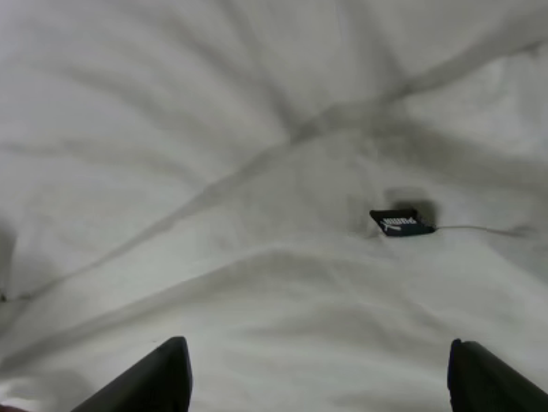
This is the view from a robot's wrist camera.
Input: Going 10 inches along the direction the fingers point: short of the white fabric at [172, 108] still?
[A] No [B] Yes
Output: [A]
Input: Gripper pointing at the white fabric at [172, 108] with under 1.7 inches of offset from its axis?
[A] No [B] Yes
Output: [A]
